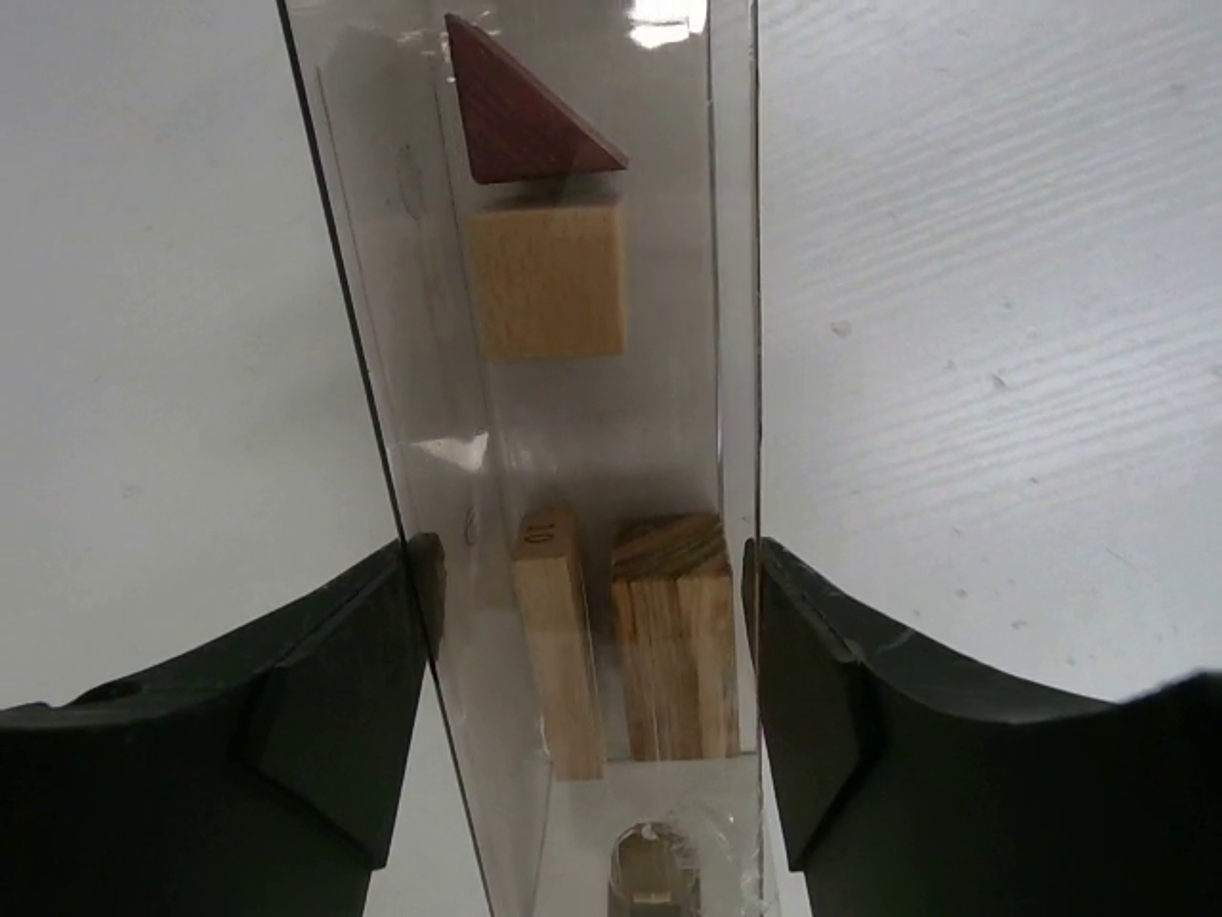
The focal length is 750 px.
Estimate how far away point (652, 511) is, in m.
0.19
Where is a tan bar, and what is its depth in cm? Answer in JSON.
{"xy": [558, 640], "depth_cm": 16.8}
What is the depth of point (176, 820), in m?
0.06
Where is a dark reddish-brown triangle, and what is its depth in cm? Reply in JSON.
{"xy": [520, 113], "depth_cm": 13.6}
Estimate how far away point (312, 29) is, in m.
0.16
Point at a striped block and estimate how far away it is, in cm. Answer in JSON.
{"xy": [673, 640], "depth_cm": 15.9}
